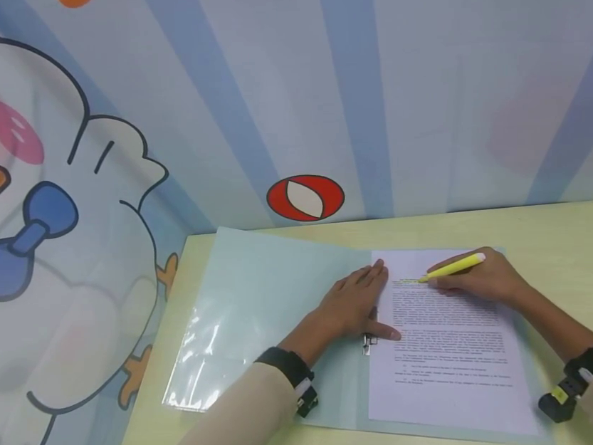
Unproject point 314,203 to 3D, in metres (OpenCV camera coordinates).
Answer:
(0.034, -0.039, 0.687)

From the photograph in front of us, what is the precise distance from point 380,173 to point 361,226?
158 mm

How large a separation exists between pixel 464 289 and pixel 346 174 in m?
0.269

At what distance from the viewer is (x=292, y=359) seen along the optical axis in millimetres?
436

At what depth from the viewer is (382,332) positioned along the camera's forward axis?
56.0 cm

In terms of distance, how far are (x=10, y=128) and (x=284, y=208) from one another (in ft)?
1.349

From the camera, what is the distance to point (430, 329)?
1.823 feet

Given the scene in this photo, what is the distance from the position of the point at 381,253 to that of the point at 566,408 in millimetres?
342

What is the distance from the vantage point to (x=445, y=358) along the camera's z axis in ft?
1.720

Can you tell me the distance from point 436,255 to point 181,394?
0.457 meters

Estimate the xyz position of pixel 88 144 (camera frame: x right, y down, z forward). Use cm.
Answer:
(-30.5, -12.8, 55.4)

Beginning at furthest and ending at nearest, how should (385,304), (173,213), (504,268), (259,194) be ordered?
1. (173,213)
2. (259,194)
3. (385,304)
4. (504,268)

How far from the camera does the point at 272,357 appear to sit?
450 mm

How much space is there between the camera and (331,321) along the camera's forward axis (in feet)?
1.593

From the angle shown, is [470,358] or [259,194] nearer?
[470,358]

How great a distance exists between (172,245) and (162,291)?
105 mm

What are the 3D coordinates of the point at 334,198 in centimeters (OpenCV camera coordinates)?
(7.1, -5.0, 67.5)

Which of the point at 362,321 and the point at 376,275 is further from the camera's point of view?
the point at 376,275

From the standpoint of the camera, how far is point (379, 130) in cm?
51.8

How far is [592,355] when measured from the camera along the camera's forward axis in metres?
0.379

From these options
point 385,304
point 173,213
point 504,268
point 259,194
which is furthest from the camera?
point 173,213

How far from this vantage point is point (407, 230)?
0.689 m

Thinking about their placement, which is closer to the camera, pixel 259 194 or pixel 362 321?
pixel 362 321
